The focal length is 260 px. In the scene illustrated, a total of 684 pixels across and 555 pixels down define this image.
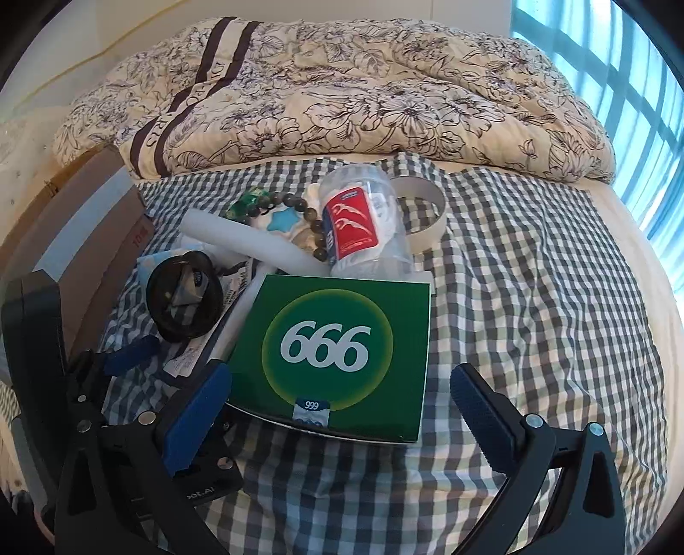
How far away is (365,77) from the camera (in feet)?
1.401

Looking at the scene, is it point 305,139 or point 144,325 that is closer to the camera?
point 144,325

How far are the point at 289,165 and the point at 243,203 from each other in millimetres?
116

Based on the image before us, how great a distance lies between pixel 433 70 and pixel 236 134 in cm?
40.9

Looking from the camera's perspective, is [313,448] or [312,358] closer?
[312,358]

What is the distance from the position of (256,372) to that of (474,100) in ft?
1.528

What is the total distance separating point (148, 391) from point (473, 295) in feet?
0.943

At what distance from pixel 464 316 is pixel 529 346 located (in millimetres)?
64

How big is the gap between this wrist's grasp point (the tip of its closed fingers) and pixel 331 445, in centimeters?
7.0

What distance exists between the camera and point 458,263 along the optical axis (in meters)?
0.213

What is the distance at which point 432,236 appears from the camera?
22.6 cm

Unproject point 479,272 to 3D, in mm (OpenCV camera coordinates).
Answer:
(127, -13, 221)

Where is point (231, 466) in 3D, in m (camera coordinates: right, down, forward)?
(-0.052, 0.085, 0.096)

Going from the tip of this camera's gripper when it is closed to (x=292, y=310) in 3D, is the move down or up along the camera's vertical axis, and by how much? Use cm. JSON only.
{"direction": "up", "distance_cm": 2.5}

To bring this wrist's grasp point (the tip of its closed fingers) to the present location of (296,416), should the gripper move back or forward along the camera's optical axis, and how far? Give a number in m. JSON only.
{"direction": "back", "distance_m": 0.032}

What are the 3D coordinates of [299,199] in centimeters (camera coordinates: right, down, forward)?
(-3.6, -7.6, 21.7)

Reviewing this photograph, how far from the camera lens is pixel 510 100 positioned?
0.308 m

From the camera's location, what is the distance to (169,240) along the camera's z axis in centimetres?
27.0

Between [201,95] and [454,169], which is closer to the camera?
[454,169]

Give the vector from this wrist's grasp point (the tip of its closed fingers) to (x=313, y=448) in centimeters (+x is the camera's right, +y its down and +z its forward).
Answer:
(-2.0, 6.8, 1.9)

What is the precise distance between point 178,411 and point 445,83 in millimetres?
543

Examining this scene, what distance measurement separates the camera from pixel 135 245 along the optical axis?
25.1 centimetres

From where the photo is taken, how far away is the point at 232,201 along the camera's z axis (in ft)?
0.998

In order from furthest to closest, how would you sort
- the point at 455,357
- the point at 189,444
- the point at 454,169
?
the point at 454,169 > the point at 455,357 > the point at 189,444

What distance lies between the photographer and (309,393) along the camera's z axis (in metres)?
0.102

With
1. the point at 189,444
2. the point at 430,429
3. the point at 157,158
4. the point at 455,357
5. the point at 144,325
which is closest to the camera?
the point at 189,444

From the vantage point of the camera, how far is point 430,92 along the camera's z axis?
1.110ft
